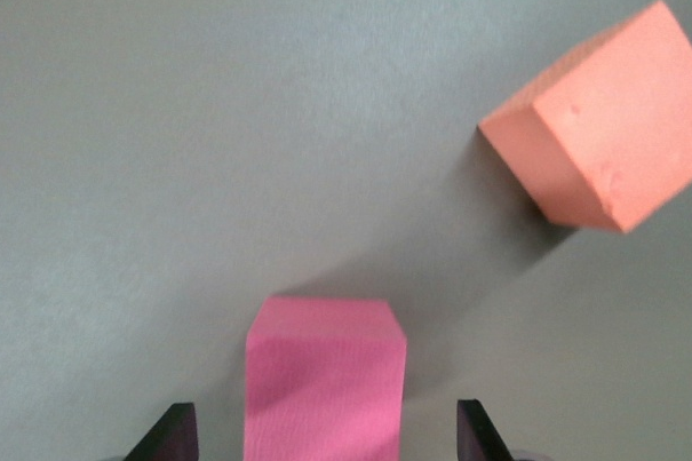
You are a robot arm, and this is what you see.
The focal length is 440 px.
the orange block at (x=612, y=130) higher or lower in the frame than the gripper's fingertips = higher
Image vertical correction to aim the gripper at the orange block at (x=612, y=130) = up
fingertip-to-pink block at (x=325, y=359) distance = 0.7 in
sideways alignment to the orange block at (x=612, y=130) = 4.1 in to the right
